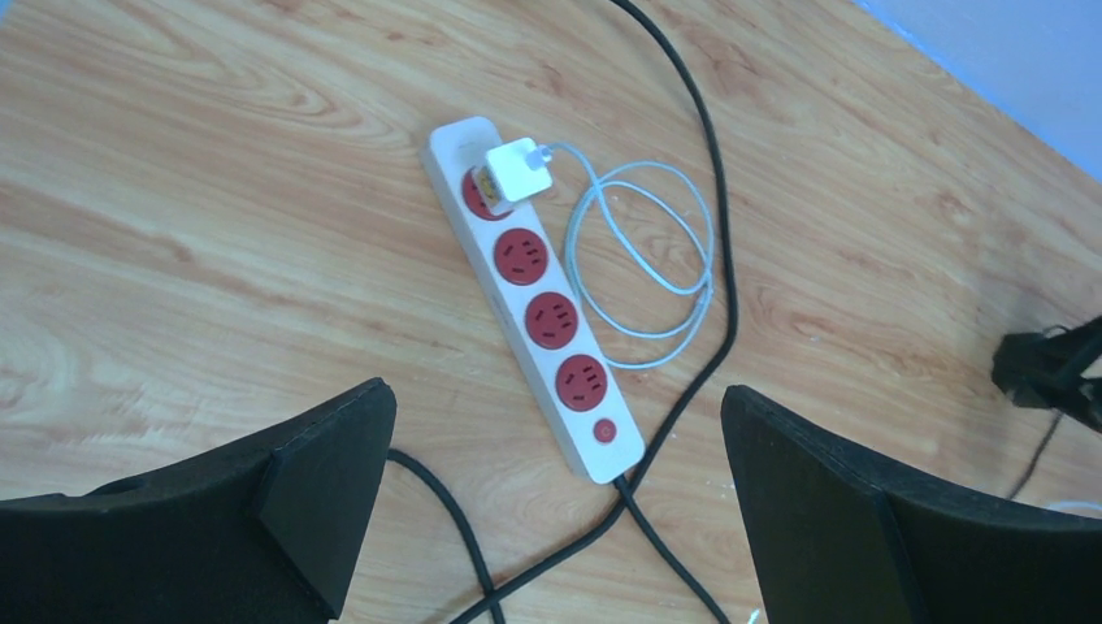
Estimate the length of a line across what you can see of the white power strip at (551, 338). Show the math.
Physical span: about 24.8 cm
Edges: (448, 125), (617, 475)
Span in pixels = sqrt((617 - 448)^2 + (475 - 125)^2) = 389 px
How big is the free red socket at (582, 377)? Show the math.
Physical span: about 3.6 cm
Edges: (582, 355), (582, 411)
Span in pixels = 411 - 355 = 56 px
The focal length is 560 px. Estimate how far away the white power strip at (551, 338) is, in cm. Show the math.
Distance from the camera = focal length * physical span / span in pixels = 560 * 24.8 / 389 = 35.7 cm
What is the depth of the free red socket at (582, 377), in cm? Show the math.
Distance from the camera = focal length * physical span / span in pixels = 560 * 3.6 / 56 = 36.0 cm
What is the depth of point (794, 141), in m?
0.506
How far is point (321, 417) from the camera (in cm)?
11.0
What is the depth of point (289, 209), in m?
0.331
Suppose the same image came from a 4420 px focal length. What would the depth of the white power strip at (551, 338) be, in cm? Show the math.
Distance from the camera = focal length * physical span / span in pixels = 4420 * 24.8 / 389 = 281.8 cm
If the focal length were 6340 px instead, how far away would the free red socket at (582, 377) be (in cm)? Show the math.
Distance from the camera = focal length * physical span / span in pixels = 6340 * 3.6 / 56 = 407.6 cm
